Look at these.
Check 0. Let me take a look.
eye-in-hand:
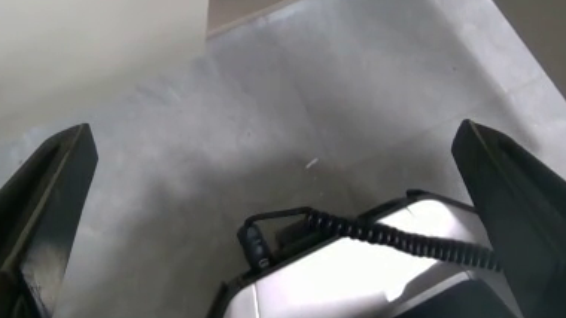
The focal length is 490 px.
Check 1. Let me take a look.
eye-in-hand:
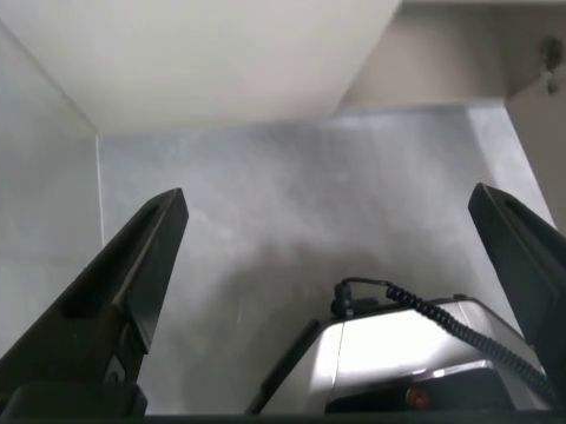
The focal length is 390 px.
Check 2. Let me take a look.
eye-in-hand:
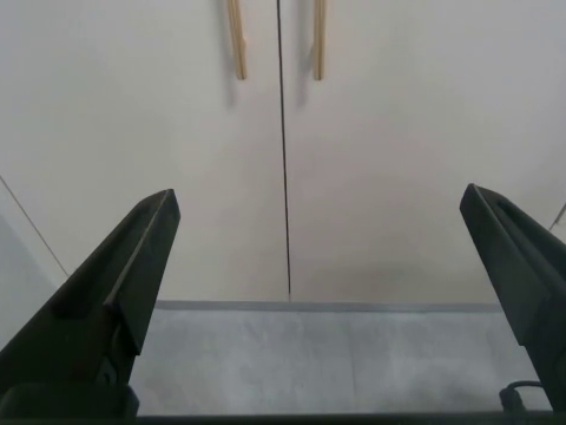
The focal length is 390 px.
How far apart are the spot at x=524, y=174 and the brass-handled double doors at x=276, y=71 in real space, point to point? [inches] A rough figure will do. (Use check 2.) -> About 13 in.
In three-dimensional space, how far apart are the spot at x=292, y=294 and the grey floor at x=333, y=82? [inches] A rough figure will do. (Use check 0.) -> approx 12 in
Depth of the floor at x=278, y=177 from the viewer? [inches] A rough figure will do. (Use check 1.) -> 28 in, roughly.
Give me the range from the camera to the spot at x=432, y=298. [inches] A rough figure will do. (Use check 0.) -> 20 in.
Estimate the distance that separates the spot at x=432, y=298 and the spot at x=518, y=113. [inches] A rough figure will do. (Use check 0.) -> approx 15 in
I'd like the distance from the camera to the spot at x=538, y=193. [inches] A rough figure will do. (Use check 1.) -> It's about 32 in away.
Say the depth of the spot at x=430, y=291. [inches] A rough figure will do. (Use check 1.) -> Roughly 29 in.
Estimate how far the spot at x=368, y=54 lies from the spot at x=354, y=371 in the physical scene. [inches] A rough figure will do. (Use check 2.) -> It comes to 20 in.
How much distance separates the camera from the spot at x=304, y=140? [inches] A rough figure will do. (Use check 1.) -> Looks like 29 in.
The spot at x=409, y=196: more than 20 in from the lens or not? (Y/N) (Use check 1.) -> Y
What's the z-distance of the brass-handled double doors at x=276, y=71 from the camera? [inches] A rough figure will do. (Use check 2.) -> Approximately 15 in.
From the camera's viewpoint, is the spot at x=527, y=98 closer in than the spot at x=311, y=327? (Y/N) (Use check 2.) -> Y
